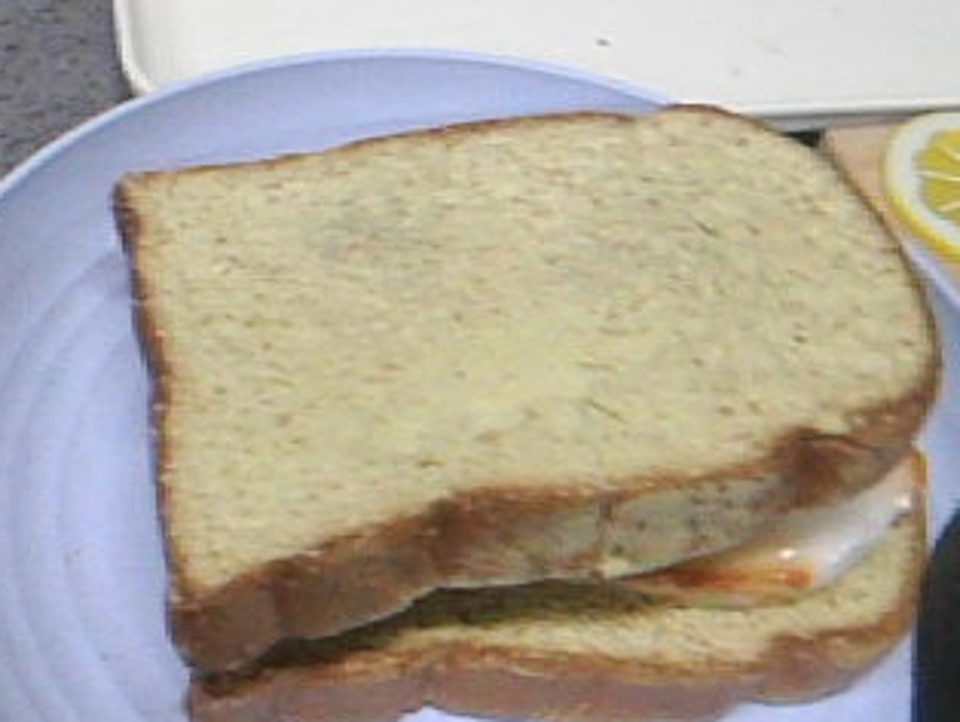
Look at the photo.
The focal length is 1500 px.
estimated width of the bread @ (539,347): 5.3 in
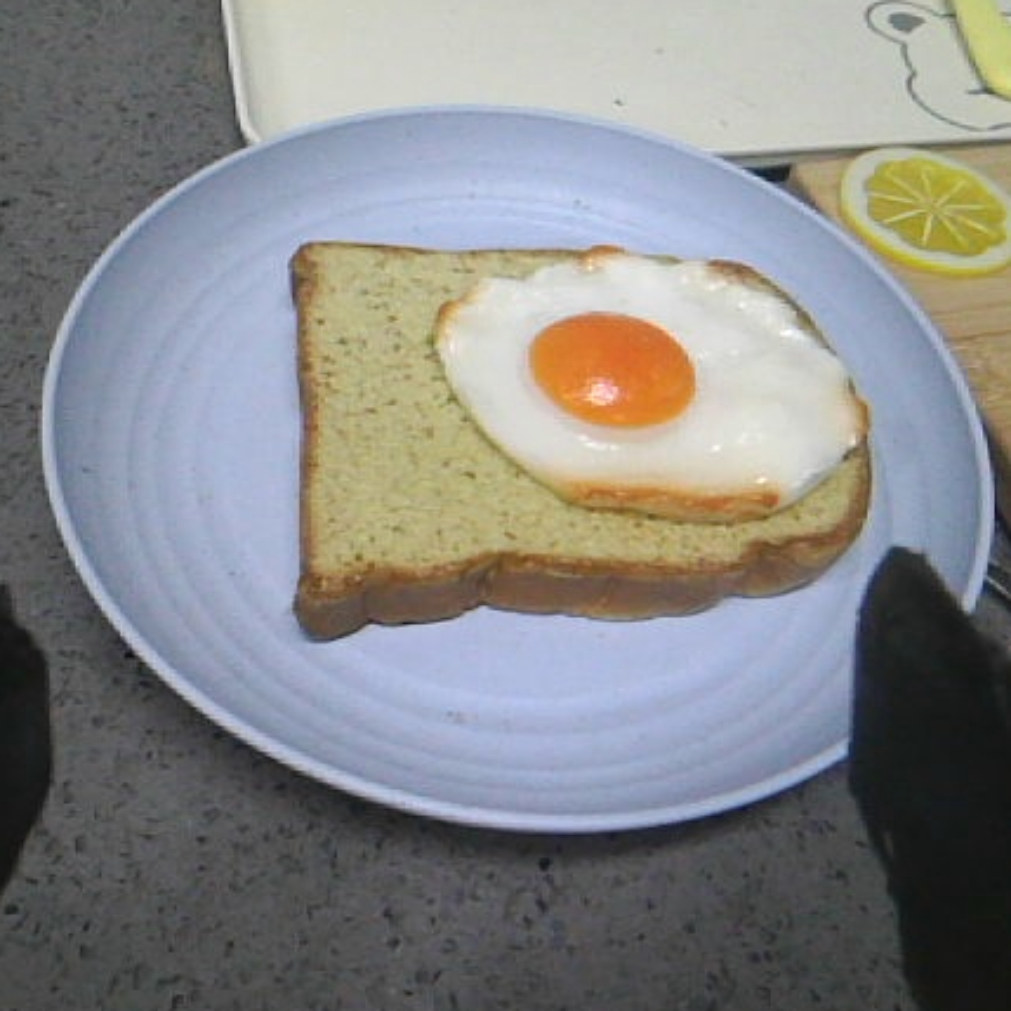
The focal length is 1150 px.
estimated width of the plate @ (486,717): 8.4 in
